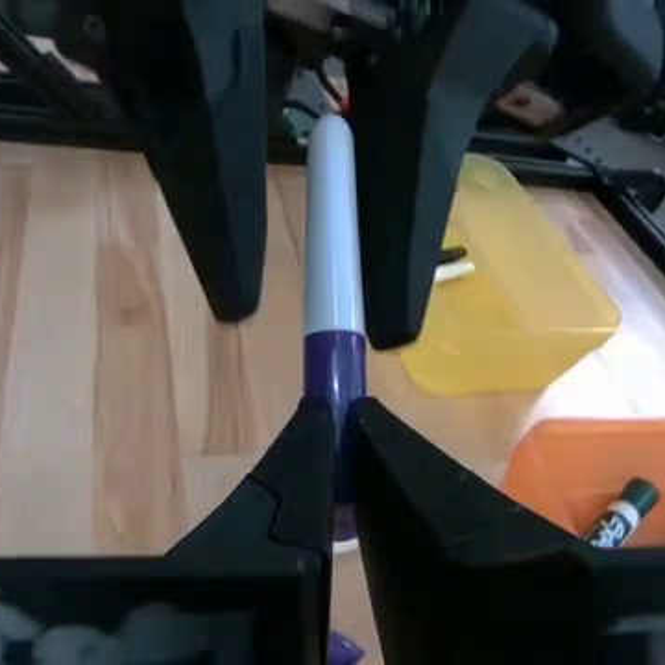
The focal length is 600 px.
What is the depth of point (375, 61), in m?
0.146
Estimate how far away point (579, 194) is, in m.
0.613
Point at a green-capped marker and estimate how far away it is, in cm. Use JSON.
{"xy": [619, 519], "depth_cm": 32.1}
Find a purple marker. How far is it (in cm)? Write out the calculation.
Pixel: (337, 342)
Edges: (305, 332), (362, 332)
Size in the image = 362 − 305 = 57 px
Physical size ≈ 1.1 cm
Distance = focal length × physical size ÷ size in the image = 600 × 1.1 ÷ 57 = 11.6 cm
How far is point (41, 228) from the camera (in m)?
0.397
